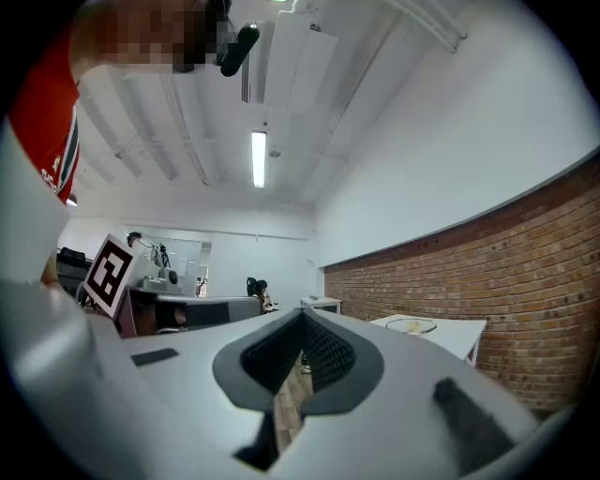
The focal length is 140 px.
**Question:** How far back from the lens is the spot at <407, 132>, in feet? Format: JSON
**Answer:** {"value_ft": 3.5}

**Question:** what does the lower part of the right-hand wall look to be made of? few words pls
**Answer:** Reddish-brown brick

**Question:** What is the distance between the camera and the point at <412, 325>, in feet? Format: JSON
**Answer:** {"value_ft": 2.6}

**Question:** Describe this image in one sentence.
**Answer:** A fisheye gripper-camera view of a bright white room with a brick lower wall on the right, white tables, and someone in a red top at the upper left near a black-and-white square marker.

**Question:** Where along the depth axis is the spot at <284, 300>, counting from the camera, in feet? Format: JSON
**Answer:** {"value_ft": 9.9}

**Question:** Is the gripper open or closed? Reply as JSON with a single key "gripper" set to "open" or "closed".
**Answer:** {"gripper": "closed"}

